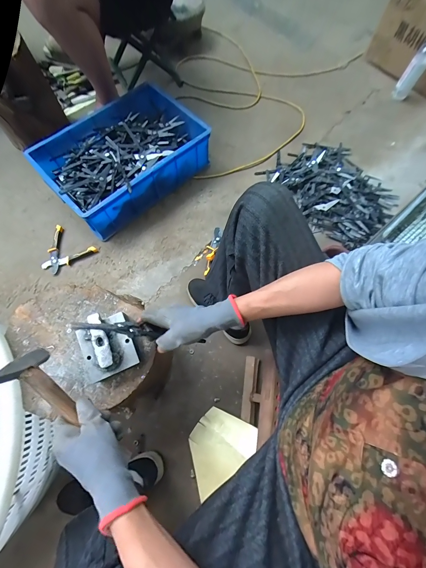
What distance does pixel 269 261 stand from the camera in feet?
1.30

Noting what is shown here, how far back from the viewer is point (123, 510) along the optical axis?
0.909 ft

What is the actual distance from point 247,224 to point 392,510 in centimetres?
33.8

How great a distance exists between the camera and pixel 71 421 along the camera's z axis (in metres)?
0.34

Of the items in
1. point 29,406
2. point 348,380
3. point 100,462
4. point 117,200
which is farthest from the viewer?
point 117,200

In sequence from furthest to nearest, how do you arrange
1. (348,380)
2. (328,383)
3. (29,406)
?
(29,406) > (328,383) > (348,380)

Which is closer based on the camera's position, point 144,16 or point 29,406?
point 29,406

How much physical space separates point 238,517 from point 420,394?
0.30m

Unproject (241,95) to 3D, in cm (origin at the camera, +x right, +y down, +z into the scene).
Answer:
(11.9, -77.7, 104.8)

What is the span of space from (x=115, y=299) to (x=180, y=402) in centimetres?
39.5

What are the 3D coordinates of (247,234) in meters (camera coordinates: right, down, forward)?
(0.054, -0.077, 0.394)

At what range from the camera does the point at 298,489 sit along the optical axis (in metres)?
0.34

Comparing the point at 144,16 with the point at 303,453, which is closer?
the point at 303,453

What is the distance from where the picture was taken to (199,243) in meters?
0.85

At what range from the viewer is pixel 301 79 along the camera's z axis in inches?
41.15

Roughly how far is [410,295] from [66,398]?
447 mm

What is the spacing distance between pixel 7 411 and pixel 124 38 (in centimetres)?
138.5

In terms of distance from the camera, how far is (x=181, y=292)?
0.81m

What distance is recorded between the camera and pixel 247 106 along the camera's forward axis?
1069 mm

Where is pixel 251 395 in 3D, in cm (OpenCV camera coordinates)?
(10.4, 30.5, 69.2)

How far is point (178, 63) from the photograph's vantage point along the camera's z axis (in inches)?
44.06

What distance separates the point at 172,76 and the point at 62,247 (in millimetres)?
874
